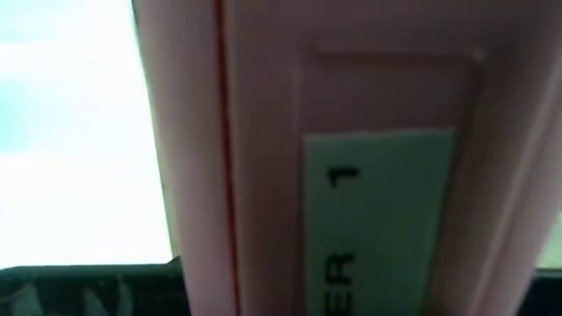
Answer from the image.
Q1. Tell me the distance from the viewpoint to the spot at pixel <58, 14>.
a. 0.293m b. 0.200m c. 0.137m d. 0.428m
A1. c

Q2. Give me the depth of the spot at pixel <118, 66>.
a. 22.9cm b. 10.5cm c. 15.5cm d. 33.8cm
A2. c

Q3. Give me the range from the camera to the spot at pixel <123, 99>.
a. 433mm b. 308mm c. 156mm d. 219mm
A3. c

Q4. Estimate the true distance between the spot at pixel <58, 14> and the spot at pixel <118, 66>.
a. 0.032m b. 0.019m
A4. a

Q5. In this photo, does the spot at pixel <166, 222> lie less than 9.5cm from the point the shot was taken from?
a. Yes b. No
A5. b

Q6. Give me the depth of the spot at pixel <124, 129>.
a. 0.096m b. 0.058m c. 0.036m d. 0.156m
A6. d

